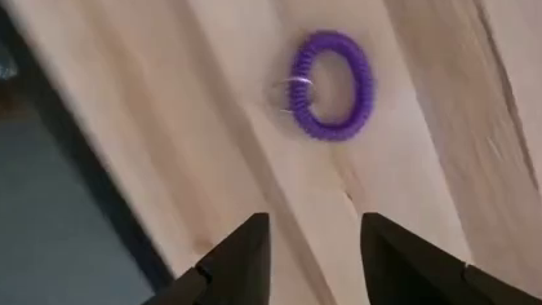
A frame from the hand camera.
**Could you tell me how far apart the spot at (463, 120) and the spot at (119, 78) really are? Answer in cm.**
The real-world distance between the spot at (463, 120) and the spot at (119, 78) is approximately 19.2 centimetres.

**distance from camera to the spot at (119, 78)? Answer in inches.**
The spot at (119, 78) appears at a camera distance of 9.6 inches.

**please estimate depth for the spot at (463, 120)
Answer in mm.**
The distance from the camera to the spot at (463, 120) is 220 millimetres.

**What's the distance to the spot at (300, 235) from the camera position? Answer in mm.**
The range from the camera to the spot at (300, 235) is 261 millimetres.

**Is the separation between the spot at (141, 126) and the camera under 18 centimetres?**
Nope.

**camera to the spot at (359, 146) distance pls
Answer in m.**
From the viewpoint of this photo, the spot at (359, 146) is 0.235 metres away.

